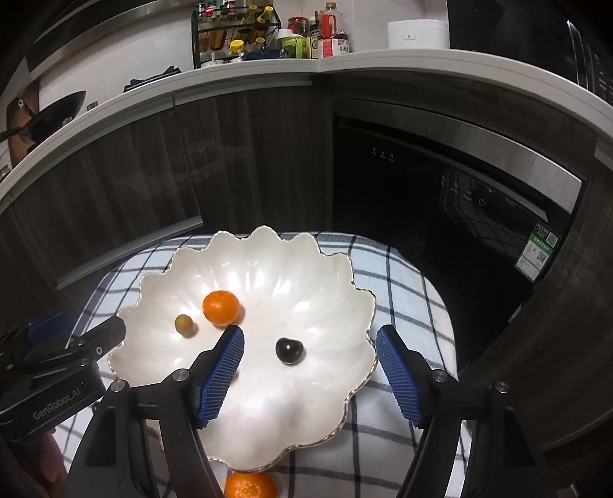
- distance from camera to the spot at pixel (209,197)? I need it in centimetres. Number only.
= 58.2
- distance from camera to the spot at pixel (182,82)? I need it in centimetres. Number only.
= 34.8
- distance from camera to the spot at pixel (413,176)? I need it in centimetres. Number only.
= 41.2
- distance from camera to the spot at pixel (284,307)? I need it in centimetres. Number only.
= 29.2
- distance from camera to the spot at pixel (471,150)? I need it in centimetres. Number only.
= 26.9
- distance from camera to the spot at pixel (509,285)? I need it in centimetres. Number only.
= 28.4
